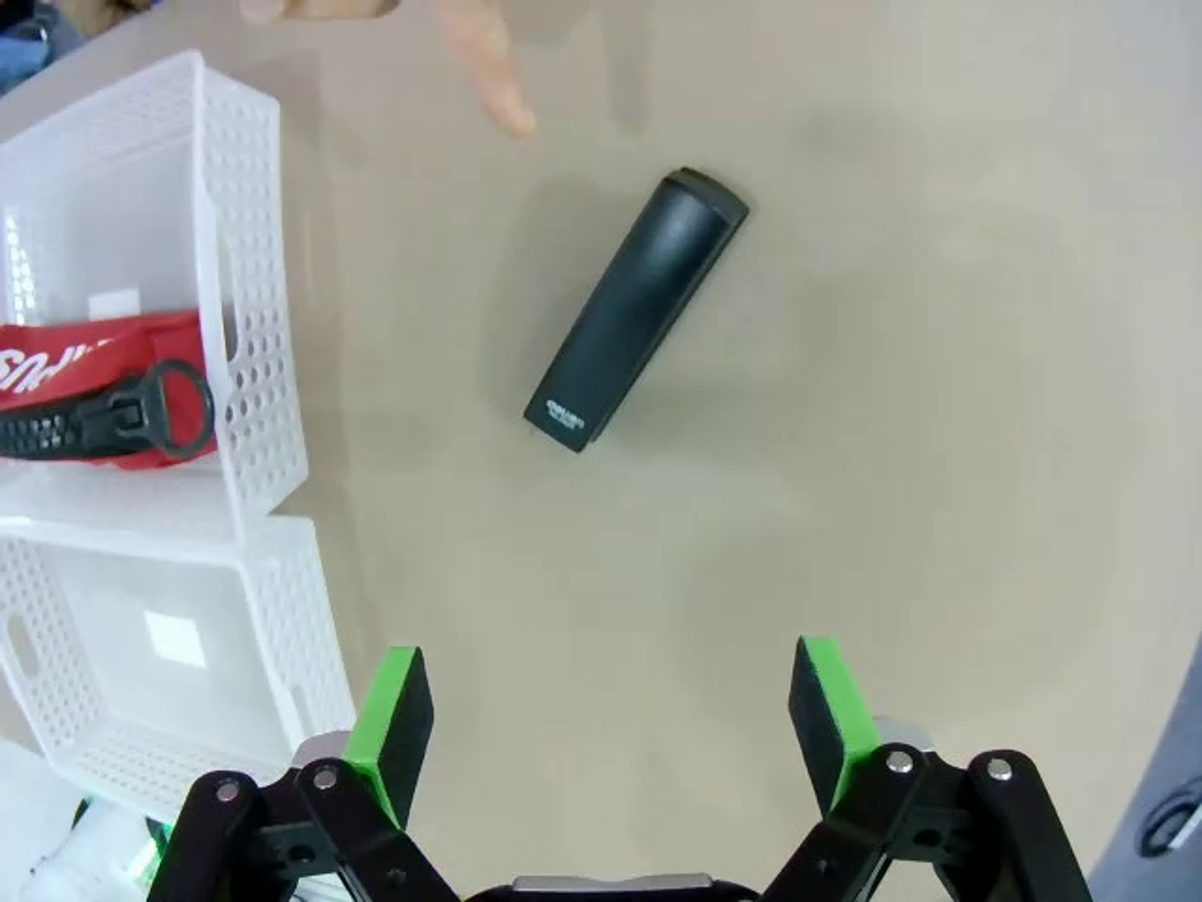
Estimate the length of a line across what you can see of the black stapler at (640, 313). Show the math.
Real size ≈ 3.0 cm
Opposite edges: (597, 284), (667, 331)
Size in the image = √((667 − 597)² + (331 − 284)²) = 84 px
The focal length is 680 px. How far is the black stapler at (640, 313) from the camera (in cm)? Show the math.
Depth = focal length × real size / size in the image = 680 × 3.0 / 84 = 24.3 cm
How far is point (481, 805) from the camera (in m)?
0.380
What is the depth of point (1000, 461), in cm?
27.3
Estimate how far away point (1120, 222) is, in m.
0.230
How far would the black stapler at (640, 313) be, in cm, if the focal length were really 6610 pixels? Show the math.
Depth = focal length × real size / size in the image = 6610 × 3.0 / 84 = 236.1 cm
